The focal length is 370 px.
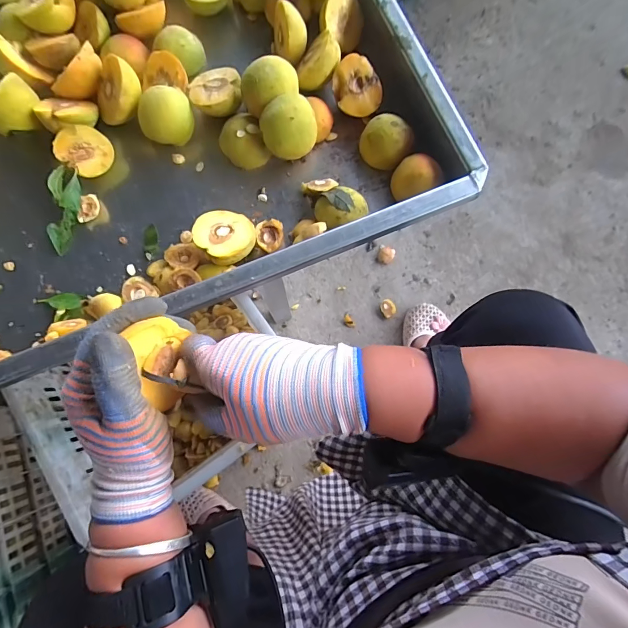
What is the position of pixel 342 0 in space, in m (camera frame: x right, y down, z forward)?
(0.033, -0.364, 0.431)

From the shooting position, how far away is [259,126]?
1.372 feet

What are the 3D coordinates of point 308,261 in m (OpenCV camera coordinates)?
(-0.005, -0.052, 0.367)

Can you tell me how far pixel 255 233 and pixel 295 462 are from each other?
56.4 centimetres

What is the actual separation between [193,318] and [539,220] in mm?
846

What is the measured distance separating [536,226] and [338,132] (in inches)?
26.95

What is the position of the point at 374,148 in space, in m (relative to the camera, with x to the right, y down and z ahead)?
(0.070, -0.191, 0.428)

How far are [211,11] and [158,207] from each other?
0.860 feet

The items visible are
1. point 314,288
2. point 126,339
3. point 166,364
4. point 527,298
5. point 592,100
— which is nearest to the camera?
point 126,339

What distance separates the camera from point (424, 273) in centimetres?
86.0

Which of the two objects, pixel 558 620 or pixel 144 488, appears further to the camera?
pixel 144 488

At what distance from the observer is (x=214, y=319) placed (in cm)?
72.4

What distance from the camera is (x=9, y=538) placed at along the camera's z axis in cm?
55.4

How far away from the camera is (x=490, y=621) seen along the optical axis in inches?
8.01

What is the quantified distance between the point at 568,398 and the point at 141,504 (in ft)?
0.962

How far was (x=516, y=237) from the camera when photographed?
900 mm

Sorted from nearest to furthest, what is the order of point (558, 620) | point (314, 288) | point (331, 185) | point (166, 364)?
1. point (558, 620)
2. point (166, 364)
3. point (331, 185)
4. point (314, 288)

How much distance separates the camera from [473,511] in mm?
351

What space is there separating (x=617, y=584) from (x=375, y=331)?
25.52 inches

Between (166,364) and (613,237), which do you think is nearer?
(166,364)

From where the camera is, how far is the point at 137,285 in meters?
0.404

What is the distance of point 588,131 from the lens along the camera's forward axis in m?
0.940

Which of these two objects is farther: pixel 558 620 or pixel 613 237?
pixel 613 237
